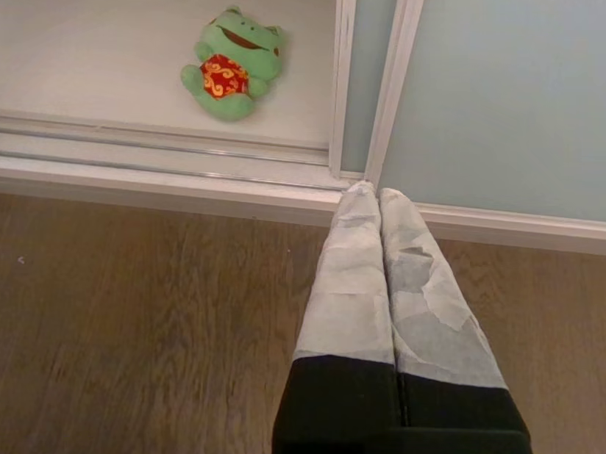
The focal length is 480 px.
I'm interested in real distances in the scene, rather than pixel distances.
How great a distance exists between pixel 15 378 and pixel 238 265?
0.336m

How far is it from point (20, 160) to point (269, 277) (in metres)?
0.414

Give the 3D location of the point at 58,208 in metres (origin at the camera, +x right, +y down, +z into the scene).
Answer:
(-0.388, -0.030, 0.775)

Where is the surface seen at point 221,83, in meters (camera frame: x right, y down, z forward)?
(-0.118, -0.209, 0.699)

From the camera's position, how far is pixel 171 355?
2.227ft

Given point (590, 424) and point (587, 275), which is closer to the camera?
point (590, 424)

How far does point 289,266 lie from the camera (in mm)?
732

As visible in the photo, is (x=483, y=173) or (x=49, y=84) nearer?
(x=483, y=173)

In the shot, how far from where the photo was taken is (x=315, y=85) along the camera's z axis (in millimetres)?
773

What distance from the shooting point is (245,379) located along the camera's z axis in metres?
0.664

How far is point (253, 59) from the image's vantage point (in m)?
0.716

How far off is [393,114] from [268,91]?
318 mm

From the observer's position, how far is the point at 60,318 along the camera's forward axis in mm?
702

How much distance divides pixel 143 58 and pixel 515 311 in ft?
2.357

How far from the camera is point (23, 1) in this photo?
85.1cm

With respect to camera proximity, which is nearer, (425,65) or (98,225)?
(425,65)

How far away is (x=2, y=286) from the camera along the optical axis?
2.368ft
